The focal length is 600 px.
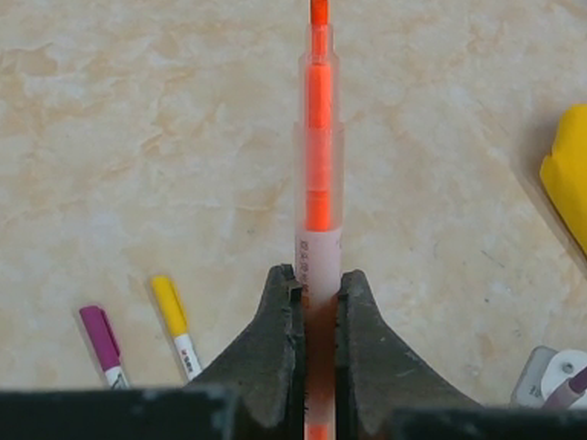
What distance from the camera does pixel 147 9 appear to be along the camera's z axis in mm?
495

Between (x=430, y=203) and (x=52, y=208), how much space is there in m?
0.294

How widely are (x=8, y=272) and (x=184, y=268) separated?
0.357ft

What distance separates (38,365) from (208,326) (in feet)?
0.345

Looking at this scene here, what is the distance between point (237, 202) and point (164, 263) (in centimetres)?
7.3

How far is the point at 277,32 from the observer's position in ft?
1.735

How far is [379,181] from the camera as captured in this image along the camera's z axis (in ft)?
1.633

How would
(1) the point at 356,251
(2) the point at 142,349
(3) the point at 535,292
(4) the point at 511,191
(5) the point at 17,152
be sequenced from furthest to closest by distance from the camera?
(4) the point at 511,191
(3) the point at 535,292
(1) the point at 356,251
(5) the point at 17,152
(2) the point at 142,349

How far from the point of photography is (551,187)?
1.736ft

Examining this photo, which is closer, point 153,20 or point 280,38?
point 153,20

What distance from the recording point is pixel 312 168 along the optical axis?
0.114 metres

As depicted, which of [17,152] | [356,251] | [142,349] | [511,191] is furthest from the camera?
[511,191]

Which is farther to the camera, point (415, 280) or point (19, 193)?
point (415, 280)

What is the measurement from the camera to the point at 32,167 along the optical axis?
412 mm

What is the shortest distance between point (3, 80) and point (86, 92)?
0.182 feet

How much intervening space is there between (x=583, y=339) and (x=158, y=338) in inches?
13.79

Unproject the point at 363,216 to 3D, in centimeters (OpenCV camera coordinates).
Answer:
(5.6, -0.3, 47.9)

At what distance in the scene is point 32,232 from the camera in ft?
1.296

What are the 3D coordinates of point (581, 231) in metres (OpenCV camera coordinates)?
(0.257, 0.010, 0.520)

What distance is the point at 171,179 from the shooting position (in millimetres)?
440

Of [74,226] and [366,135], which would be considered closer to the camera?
[74,226]

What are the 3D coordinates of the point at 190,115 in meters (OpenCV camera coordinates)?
(-0.080, -0.082, 0.467)

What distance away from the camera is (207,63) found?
1.614 ft
